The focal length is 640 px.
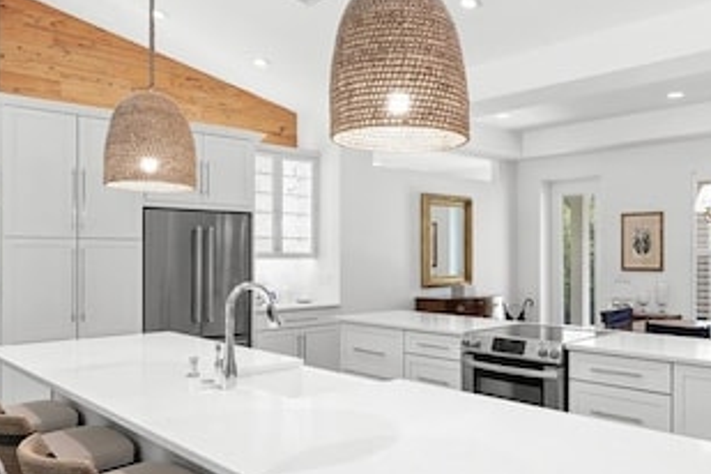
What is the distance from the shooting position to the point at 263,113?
631 cm

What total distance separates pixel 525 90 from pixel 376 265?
8.35 feet

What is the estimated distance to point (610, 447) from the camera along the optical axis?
1477 millimetres

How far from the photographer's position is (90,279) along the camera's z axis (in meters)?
4.84

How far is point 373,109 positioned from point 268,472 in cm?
82

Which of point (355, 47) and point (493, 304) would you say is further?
point (493, 304)

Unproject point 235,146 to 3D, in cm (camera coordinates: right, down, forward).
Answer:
(-89, -71, 551)

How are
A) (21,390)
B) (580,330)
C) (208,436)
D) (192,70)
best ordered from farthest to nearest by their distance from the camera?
(192,70) → (21,390) → (580,330) → (208,436)

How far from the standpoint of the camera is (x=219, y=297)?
5236mm

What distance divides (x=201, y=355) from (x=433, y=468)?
1894 millimetres

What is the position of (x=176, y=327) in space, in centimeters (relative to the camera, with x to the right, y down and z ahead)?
(-126, 69, 507)

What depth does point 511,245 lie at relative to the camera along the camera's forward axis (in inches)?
308

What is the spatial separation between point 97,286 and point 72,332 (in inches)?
13.5

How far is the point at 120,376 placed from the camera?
269 centimetres

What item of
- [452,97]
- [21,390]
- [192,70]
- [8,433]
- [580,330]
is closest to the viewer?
[452,97]

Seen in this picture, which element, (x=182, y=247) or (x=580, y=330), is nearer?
(x=580, y=330)

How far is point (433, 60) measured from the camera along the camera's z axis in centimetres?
139

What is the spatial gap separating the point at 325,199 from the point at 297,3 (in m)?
2.21

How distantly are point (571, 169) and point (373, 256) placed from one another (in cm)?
268

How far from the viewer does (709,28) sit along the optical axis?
330cm

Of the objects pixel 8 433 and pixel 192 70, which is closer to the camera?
pixel 8 433

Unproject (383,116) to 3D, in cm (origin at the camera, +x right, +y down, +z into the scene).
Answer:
(7, -25, 139)

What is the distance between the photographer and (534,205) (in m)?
7.66
